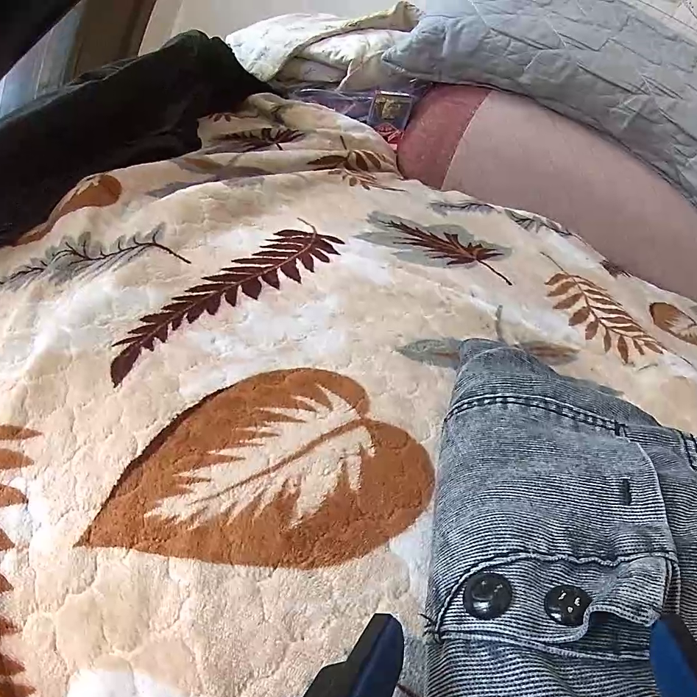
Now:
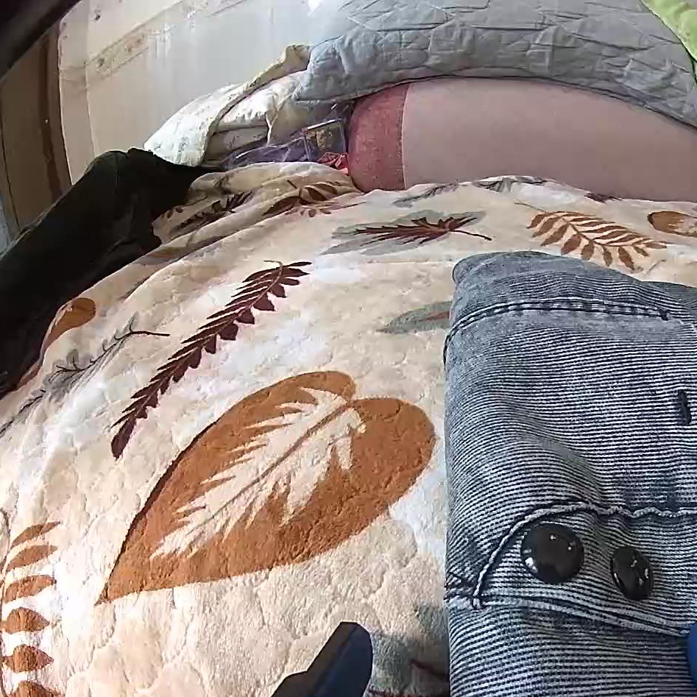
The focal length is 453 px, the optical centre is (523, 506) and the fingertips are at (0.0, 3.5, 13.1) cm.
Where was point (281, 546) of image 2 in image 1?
[287, 548]
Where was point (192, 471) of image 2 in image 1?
[199, 435]
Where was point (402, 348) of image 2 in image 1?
[416, 378]
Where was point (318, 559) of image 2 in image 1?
[321, 571]
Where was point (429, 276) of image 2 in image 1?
[451, 306]
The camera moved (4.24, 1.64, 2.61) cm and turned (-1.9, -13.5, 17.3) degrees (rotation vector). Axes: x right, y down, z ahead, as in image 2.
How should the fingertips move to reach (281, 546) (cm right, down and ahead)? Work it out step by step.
In image 1: (287, 548)
Lens distortion: large, but it mostly cancels out here
With the camera's turn undone = (287, 548) rotated by (1.9, 13.5, -17.3) degrees = (428, 577)
Shift in x = 428 - 281 = 147 px
Pixels from centre = 428 - 523 = -95 px
Depth = (focal length × move right - pixels from centre × move ahead) / shift = (453 × 4.24 - (-95) × 2.61) / 147 = (1920.72 - (-247.95)) / 147 = 2168.67 / 147 = 14.8 cm
Right of the camera ≈ -8.8 cm
Down from the camera ≈ 1.5 cm
Offset = (right, down, depth) - fingertips = (-8.8, 1.5, 14.8) - (0.0, 3.5, 13.1) = (-8.8, -2.0, 1.7) cm
Is that point where the fingertips would close? no
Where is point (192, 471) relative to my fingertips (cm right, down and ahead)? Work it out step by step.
In image 1: (199, 435)
Lens distortion: too large to triangulate
Estimated depth ≈ 16.2 cm
Right of the camera ≈ -14.7 cm
Down from the camera ≈ -1.6 cm
Offset = (right, down, depth) - fingertips = (-14.7, -1.6, 16.2) - (0.0, 3.5, 13.1) = (-14.7, -5.1, 3.1) cm
Is that point where the fingertips would close? no
